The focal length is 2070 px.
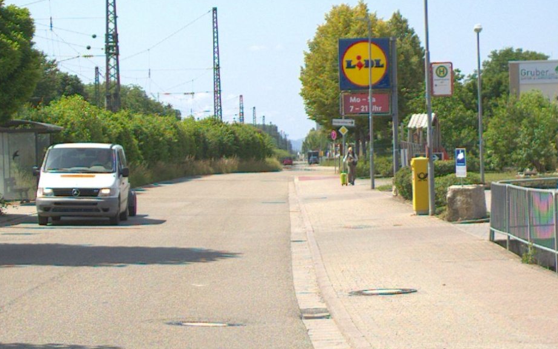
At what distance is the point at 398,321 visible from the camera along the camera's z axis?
19.6 metres

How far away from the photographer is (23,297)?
2322cm

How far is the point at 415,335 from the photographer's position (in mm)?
17927

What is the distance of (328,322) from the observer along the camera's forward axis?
20160mm

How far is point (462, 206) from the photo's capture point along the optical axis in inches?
1879

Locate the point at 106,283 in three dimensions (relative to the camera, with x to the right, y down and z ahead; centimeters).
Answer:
(-215, 135, 2577)

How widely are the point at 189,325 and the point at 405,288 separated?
502cm

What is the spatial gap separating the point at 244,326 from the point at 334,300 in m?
3.49

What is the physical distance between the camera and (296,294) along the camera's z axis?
79.6 ft

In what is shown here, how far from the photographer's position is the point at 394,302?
72.3ft

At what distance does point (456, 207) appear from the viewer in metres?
47.4

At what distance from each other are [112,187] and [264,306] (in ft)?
82.0

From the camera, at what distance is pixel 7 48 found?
4940 cm

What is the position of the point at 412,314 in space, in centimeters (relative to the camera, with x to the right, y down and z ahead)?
(131, 136, 2032)

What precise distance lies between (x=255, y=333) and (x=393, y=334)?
1.30 m

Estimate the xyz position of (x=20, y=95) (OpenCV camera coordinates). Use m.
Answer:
(-6.28, -1.90, 50.22)
